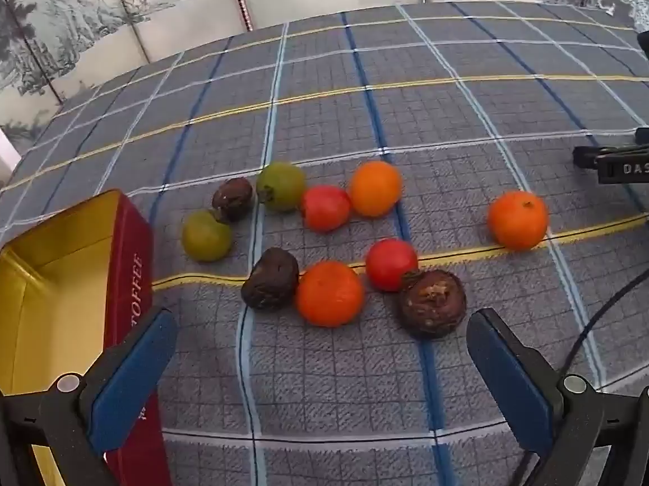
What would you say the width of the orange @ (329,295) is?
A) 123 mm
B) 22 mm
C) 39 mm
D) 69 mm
C
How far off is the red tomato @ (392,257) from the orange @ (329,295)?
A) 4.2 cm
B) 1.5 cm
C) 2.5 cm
A
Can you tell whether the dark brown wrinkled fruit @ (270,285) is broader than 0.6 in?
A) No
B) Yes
B
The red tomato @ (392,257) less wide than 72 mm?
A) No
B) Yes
B
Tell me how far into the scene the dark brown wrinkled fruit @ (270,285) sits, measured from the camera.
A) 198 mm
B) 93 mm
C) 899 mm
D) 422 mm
A
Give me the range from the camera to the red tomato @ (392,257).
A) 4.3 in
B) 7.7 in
B
